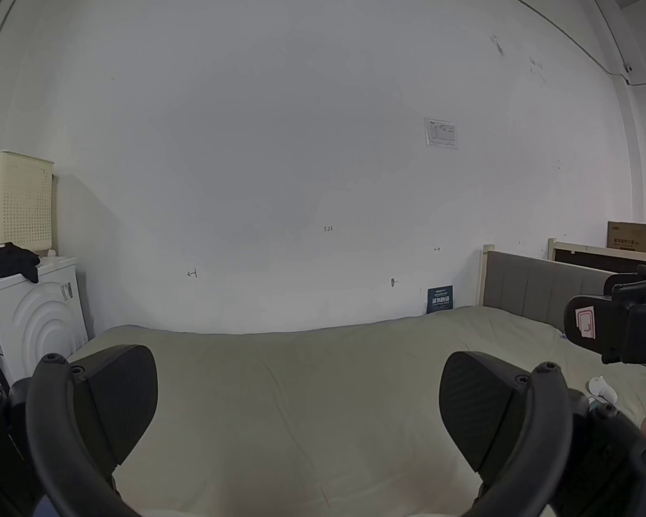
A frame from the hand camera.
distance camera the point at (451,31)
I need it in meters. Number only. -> 1.219
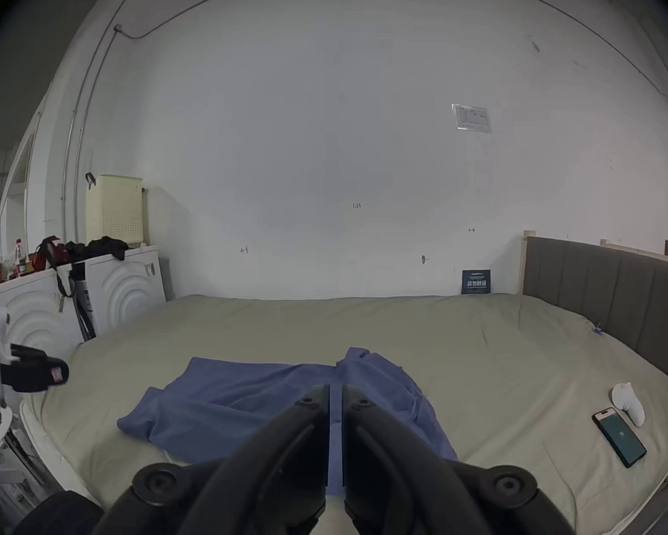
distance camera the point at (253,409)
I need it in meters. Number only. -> 0.406
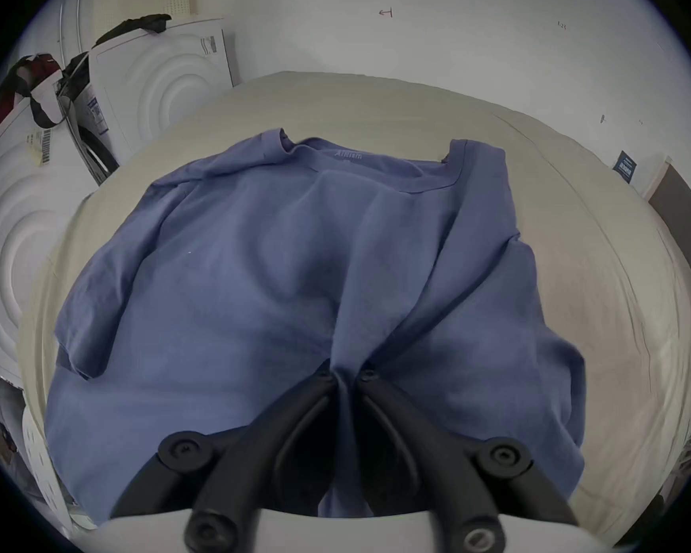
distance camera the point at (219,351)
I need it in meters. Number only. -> 0.110
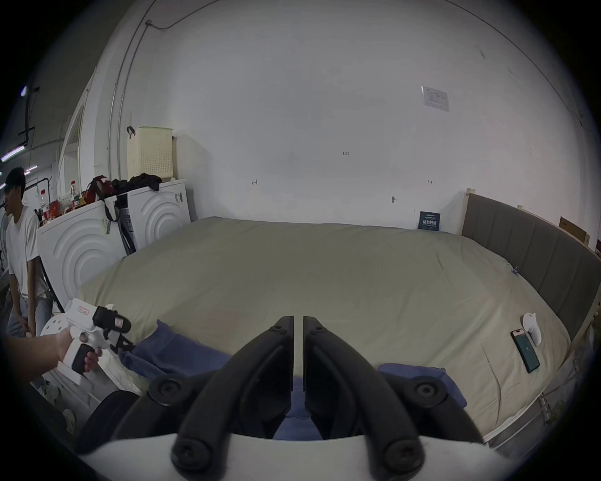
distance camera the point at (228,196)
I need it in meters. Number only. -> 1.308
